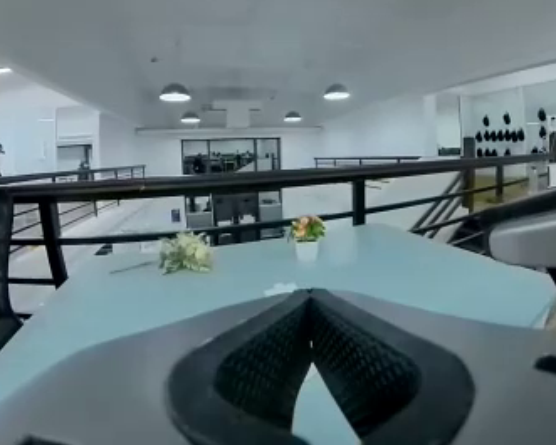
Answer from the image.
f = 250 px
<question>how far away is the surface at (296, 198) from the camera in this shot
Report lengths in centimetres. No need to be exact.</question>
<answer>About 786cm</answer>
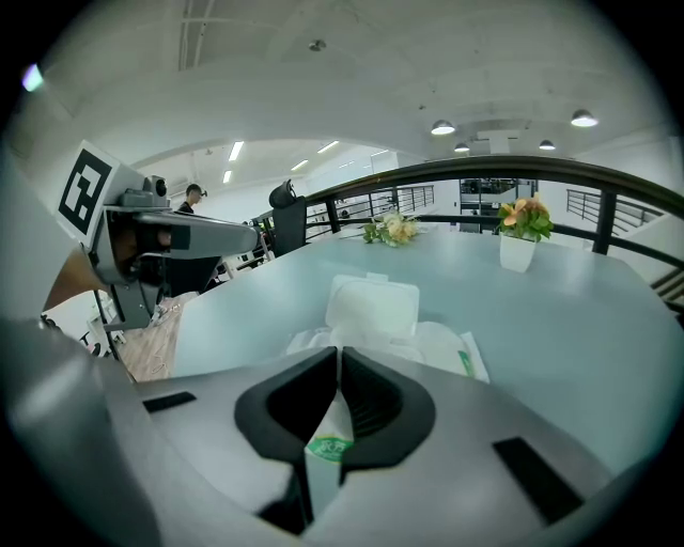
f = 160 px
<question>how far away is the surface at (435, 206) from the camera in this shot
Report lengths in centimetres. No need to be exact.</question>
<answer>About 529cm</answer>
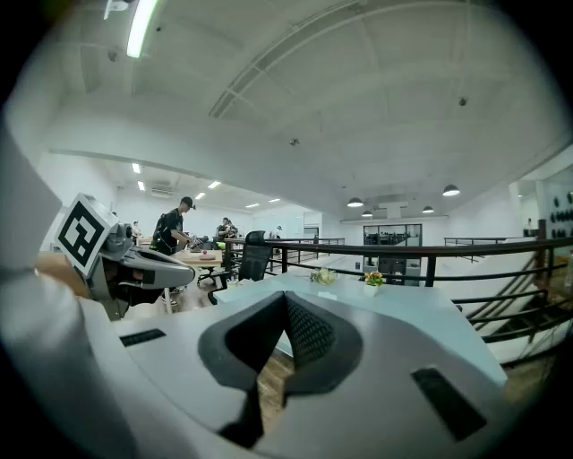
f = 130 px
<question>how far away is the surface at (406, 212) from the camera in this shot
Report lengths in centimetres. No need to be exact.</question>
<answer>About 475cm</answer>
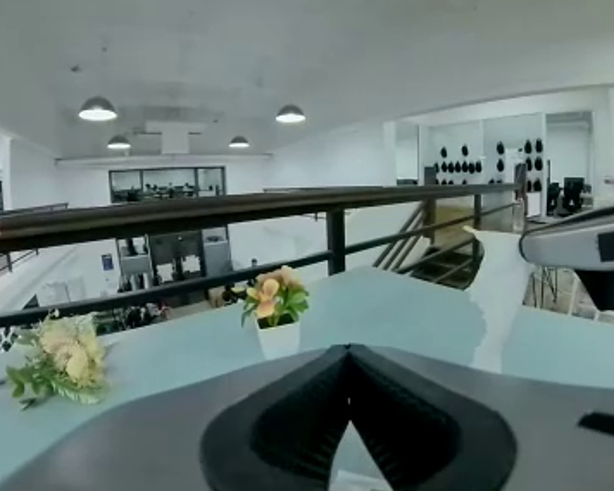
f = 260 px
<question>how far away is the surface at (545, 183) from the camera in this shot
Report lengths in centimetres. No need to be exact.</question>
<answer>About 335cm</answer>
